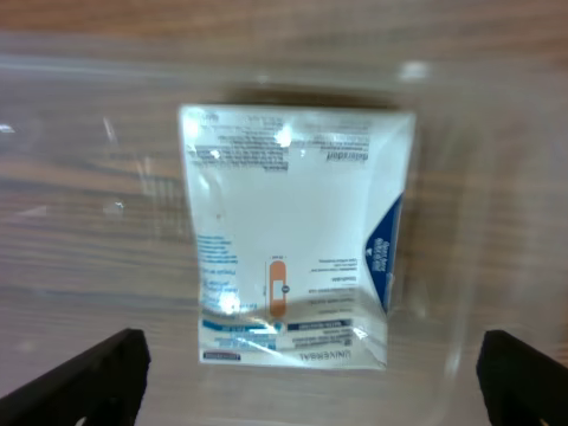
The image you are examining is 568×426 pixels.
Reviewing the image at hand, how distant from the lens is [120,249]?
0.204 m

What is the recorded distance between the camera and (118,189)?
0.194 m

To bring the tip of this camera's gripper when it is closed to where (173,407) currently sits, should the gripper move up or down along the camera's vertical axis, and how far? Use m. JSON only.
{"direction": "down", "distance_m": 0.081}

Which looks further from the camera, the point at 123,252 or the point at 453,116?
the point at 123,252

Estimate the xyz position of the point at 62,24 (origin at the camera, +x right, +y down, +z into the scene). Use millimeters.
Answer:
(-98, -83, 174)

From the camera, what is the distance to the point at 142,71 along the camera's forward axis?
17.6 centimetres

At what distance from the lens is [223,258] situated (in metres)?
0.147

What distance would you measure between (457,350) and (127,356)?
0.574ft

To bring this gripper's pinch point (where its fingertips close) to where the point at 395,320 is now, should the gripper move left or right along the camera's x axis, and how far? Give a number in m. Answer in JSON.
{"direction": "right", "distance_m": 0.053}

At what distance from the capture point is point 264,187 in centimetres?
13.9

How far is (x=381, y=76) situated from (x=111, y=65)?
0.121 m

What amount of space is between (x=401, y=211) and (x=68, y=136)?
0.537 ft

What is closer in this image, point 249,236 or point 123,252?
point 249,236

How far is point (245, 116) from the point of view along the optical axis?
132 millimetres

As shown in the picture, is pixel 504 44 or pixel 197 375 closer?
pixel 504 44

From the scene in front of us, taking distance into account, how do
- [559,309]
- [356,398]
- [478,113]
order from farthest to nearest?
[356,398]
[559,309]
[478,113]

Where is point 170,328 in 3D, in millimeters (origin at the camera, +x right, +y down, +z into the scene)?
(-62, 64, 215)

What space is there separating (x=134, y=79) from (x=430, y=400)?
8.92 inches

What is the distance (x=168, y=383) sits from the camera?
0.745ft

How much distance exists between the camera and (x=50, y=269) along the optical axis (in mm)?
212

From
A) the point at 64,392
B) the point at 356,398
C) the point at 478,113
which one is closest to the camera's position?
the point at 64,392

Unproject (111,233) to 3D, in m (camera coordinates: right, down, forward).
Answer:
(-0.088, 0.011, 0.202)

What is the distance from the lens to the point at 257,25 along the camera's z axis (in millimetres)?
165

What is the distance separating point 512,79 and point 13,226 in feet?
0.828

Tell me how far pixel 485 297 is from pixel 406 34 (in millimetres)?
133

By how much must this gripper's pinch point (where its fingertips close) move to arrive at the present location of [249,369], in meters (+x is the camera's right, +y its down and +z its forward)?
(-0.025, 0.054, 0.123)

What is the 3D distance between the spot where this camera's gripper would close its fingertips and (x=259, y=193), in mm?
63
